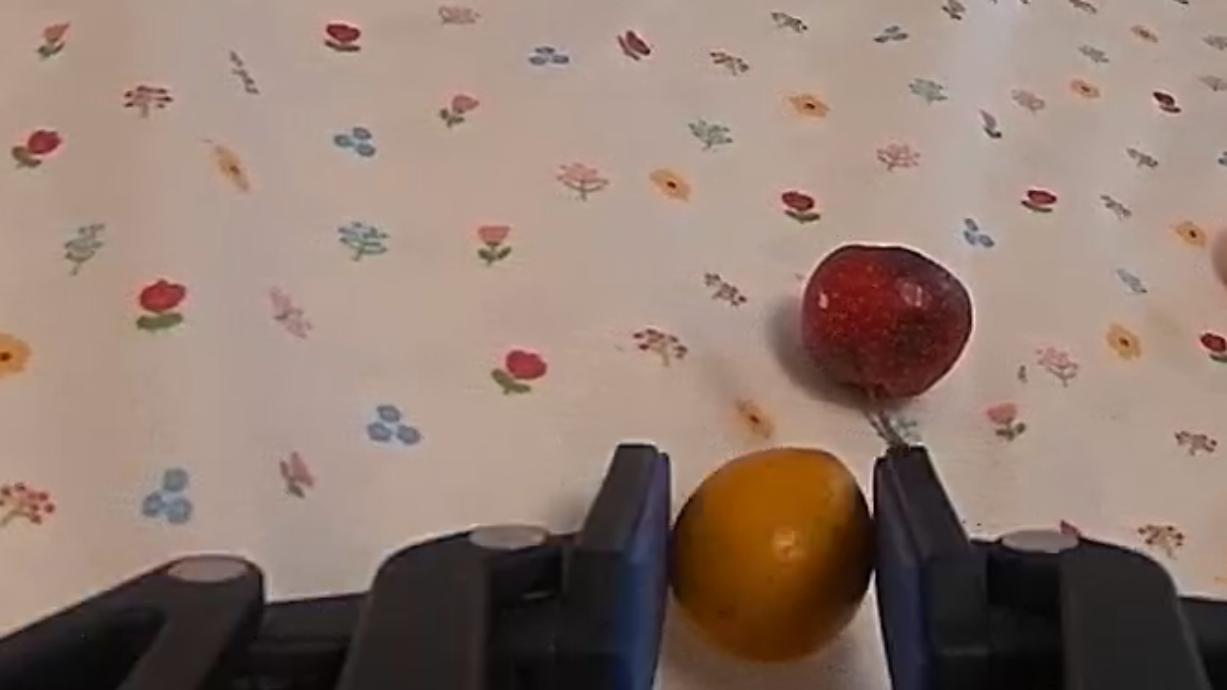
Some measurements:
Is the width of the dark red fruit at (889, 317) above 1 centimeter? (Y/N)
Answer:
Y
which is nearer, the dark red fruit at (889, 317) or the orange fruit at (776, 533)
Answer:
The orange fruit is closest.
